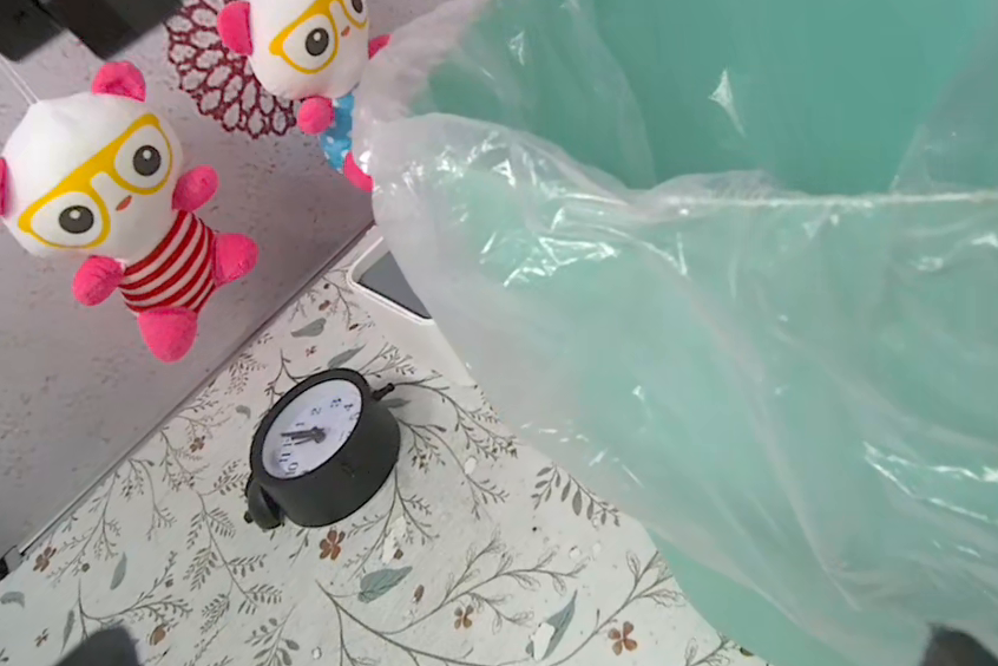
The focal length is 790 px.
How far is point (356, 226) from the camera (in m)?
0.814
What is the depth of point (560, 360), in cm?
18.2
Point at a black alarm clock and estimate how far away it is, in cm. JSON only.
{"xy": [323, 448], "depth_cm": 49.5}
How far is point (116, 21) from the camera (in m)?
0.153
